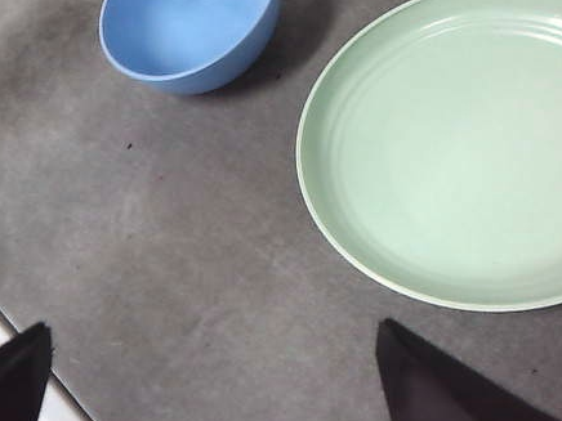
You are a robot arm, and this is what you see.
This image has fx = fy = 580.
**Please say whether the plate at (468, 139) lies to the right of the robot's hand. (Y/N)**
Y.

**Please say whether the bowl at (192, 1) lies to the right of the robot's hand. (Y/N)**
N.

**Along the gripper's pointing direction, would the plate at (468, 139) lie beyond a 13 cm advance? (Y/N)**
Y.

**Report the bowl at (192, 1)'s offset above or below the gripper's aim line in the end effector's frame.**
In gripper coordinates, the vertical correction needed to align with the bowl at (192, 1) is 5.2 cm up.

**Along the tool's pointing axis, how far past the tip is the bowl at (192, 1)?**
The forward distance from the fingertips along the gripper's pointing direction to the bowl at (192, 1) is 38.0 cm.

